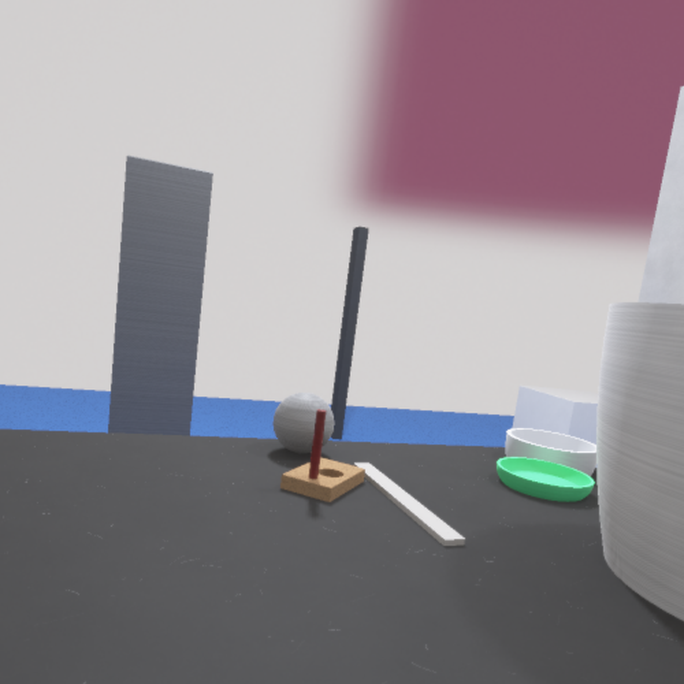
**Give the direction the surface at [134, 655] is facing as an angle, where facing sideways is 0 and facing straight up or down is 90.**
90 degrees

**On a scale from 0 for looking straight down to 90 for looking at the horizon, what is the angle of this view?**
86 degrees

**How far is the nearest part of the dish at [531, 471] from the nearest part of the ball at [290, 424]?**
7.2 inches

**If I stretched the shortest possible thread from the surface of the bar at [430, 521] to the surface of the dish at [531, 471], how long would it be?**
5.1 inches

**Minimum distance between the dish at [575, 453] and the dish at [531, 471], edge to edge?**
0.2 inches

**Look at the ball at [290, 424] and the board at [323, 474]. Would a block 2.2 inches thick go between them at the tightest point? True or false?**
false

